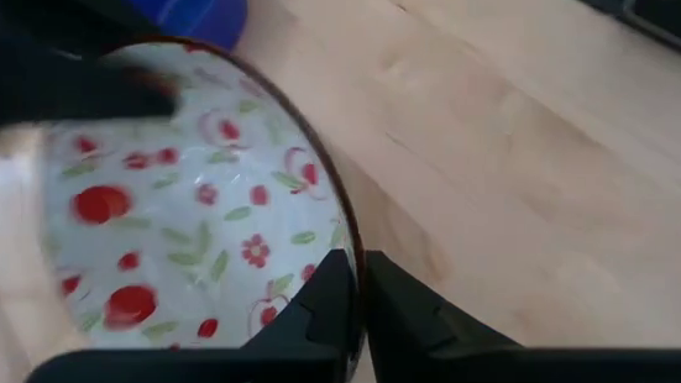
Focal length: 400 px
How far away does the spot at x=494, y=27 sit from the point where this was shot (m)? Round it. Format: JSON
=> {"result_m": 0.24}
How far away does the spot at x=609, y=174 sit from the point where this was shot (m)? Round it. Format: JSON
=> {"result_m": 0.20}
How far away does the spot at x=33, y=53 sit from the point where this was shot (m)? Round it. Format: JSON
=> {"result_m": 0.09}
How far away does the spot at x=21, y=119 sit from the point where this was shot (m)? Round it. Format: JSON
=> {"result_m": 0.10}
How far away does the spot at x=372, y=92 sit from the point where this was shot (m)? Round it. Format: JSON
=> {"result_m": 0.26}
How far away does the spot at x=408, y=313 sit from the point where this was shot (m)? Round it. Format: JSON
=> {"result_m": 0.07}
